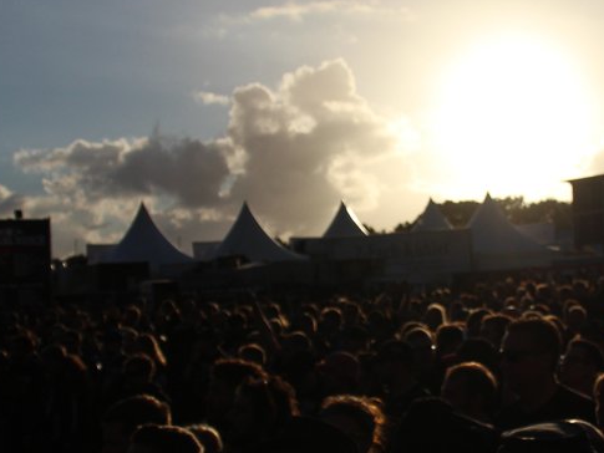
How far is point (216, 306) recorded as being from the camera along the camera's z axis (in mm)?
16711

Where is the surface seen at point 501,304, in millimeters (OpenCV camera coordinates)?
(3030, 1184, 14759)

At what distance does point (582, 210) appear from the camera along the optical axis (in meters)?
37.3

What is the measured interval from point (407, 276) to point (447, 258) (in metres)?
1.31

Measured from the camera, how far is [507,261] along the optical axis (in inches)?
1264

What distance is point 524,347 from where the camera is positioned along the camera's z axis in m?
4.61

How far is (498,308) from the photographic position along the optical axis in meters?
14.2

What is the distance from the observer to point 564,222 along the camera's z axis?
243 feet

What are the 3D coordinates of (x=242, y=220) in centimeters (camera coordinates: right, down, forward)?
(-223, -20, 3751)

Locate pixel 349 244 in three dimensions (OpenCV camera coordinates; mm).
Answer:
(1526, 581, 31499)

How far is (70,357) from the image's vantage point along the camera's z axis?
9.61 metres

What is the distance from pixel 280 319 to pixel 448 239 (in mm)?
16252

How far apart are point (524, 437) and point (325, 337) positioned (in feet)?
30.2

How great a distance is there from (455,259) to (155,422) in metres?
25.2

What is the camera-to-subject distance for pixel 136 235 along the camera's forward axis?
135 ft

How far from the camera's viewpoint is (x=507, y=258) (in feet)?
106
